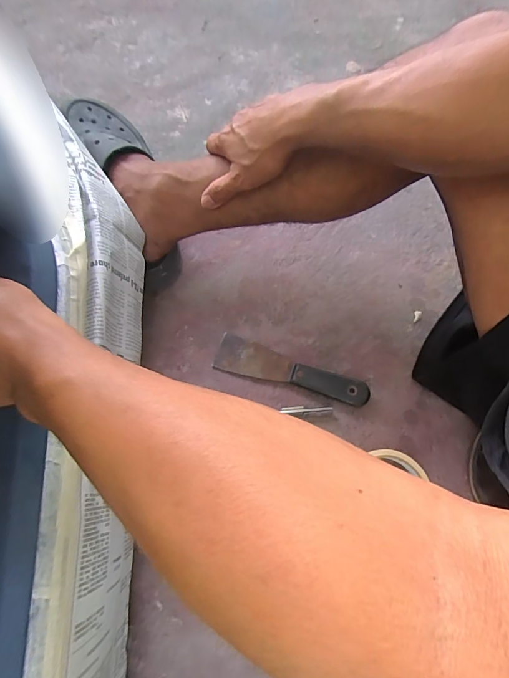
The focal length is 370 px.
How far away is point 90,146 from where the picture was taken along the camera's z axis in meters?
0.475

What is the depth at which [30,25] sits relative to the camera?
0.693m

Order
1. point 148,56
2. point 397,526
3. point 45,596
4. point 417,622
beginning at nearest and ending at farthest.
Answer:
point 417,622 < point 397,526 < point 45,596 < point 148,56

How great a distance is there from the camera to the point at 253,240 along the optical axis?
1.762 feet

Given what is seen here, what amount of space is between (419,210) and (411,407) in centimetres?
30.3

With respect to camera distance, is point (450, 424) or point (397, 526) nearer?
point (397, 526)

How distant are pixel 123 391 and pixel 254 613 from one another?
0.100 meters

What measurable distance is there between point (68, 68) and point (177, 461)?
2.615 feet

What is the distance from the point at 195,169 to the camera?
42.7 centimetres

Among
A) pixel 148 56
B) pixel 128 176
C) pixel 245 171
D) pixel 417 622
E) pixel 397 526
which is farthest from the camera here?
pixel 148 56

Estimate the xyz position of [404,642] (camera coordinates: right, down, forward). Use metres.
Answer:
(0.041, 0.084, 0.101)

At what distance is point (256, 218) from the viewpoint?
440mm

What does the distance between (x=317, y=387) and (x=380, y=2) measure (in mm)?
785

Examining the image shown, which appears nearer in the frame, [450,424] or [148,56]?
[450,424]

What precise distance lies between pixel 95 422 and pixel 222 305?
355 mm

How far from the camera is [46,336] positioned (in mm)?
183

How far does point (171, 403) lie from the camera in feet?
0.528

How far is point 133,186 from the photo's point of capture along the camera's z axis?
43.9cm

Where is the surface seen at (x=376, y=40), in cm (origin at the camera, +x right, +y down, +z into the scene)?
(22.3, -54.8, 67.0)

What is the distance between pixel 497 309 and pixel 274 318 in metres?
0.253

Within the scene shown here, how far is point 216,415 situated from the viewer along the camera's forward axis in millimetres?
158

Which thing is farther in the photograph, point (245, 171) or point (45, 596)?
point (245, 171)

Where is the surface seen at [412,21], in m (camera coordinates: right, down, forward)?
(0.301, -0.607, 0.700)
